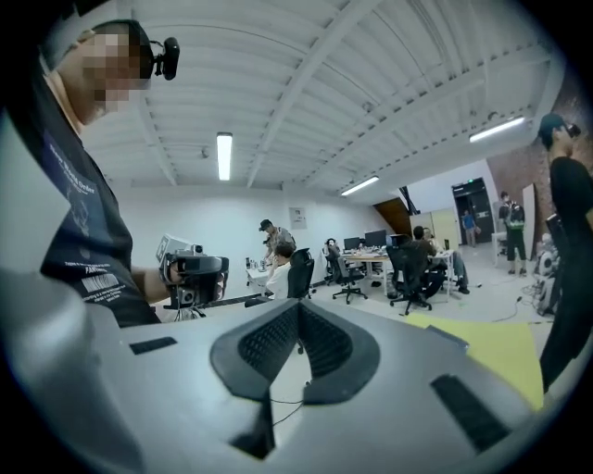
[request] i need the depth for the surface at [372, 144]
Answer in centimeters. A rough figure will do.
[reply] ~233 centimeters
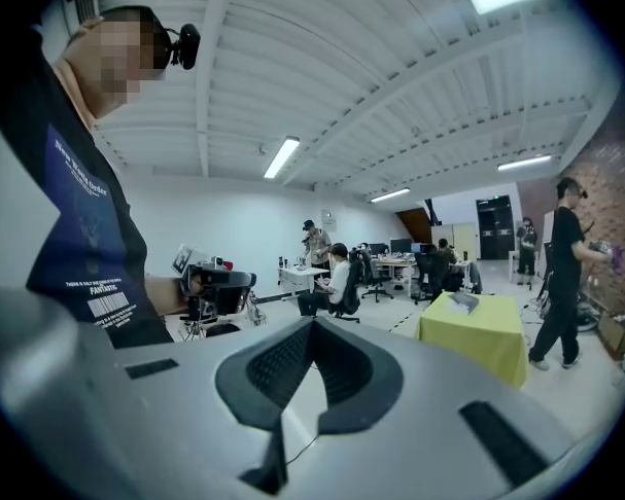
[request] i need the depth for the surface at [390, 118]
Answer in centimeters. A rough figure will do.
[reply] ~165 centimeters
